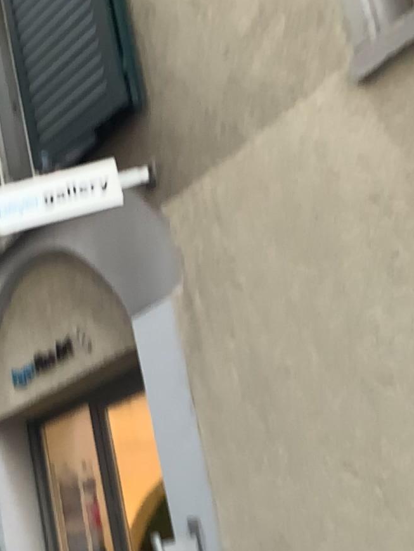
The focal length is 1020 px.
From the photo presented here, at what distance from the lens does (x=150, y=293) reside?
4.29 meters

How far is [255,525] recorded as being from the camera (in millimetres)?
3733

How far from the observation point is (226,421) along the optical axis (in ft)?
12.7

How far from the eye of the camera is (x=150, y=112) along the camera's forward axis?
426 centimetres

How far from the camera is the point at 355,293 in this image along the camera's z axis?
3264 mm

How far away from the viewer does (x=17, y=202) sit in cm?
443

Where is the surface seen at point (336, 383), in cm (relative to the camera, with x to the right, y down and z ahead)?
(42, 35, 335)

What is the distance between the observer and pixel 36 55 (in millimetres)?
4754

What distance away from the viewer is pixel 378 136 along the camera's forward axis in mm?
3158

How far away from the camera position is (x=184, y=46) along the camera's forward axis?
4.06 meters
